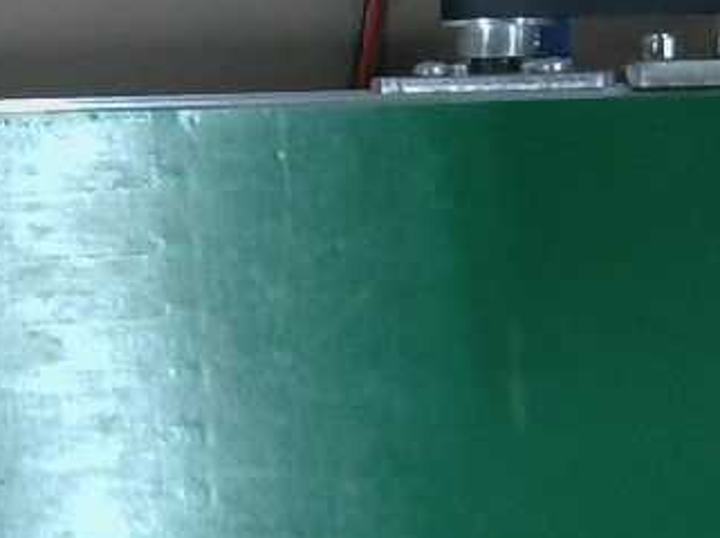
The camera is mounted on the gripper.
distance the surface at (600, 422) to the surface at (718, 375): 2.6 centimetres
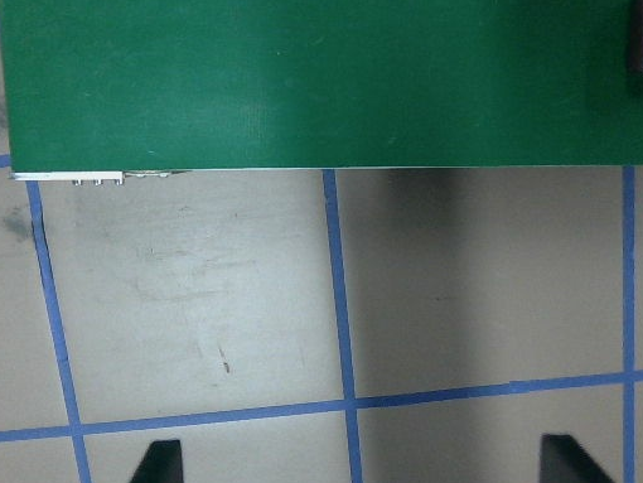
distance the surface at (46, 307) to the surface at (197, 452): 18.1 centimetres
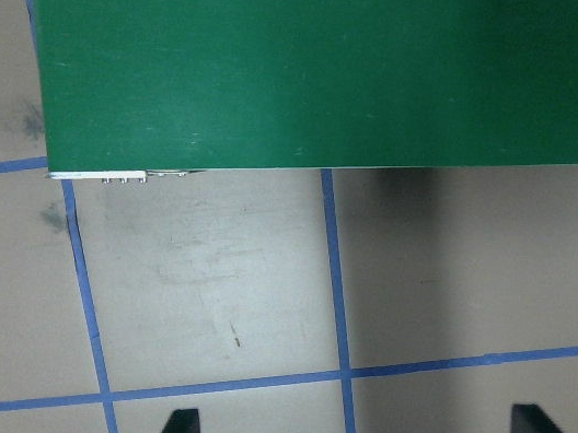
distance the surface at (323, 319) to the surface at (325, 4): 28.1 centimetres
